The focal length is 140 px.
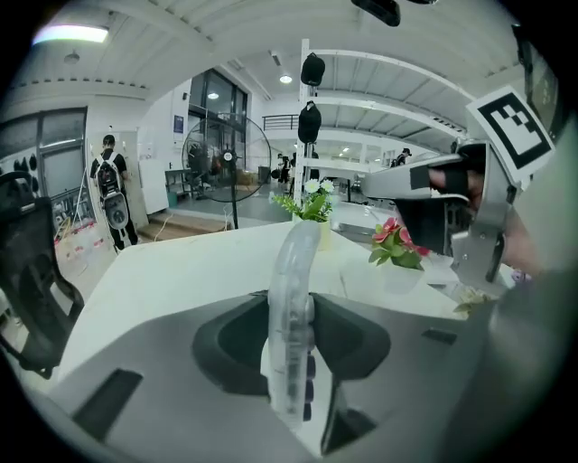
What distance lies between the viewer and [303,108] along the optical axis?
0.668 m

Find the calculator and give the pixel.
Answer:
[295, 307]

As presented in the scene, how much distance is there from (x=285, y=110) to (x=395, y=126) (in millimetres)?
6838

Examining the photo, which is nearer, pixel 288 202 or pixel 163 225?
pixel 288 202

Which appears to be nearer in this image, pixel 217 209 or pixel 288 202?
pixel 288 202

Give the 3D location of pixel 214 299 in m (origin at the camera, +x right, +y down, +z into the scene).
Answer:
(-0.130, 0.121, 0.202)

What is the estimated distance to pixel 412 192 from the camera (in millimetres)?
96

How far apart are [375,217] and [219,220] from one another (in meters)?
1.997

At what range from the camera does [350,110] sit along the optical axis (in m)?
0.711

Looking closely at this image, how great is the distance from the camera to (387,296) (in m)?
0.215

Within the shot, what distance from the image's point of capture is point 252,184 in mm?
1214

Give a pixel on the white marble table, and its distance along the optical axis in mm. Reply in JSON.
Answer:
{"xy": [180, 271], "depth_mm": 251}

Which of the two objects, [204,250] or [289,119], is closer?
[204,250]

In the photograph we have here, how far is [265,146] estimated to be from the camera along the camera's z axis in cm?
110.3

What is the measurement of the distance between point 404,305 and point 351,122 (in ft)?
4.444

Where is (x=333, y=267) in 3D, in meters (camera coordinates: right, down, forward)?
(0.099, 0.087, 0.299)

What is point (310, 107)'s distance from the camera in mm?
660

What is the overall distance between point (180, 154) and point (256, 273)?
12.800ft

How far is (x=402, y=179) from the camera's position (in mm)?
100
